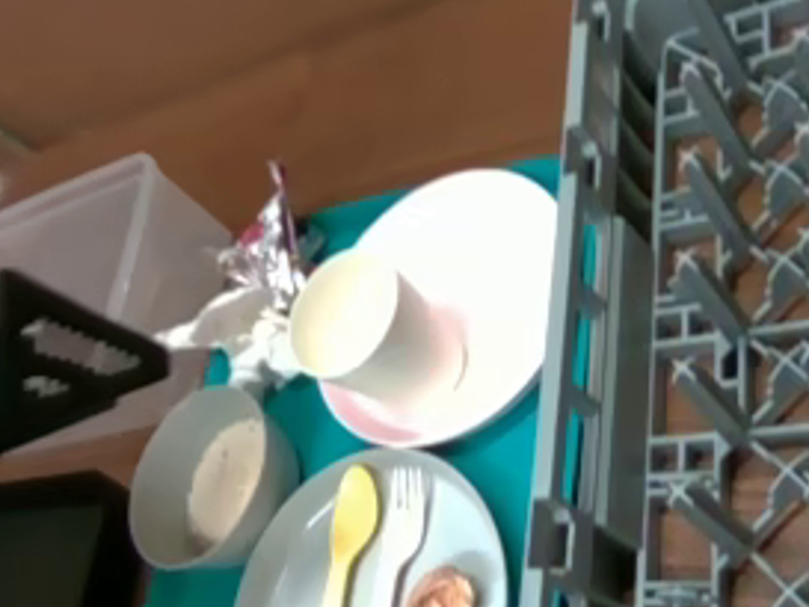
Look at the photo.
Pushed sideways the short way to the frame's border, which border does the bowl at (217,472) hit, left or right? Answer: Left
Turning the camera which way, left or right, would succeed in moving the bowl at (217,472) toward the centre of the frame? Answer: Left
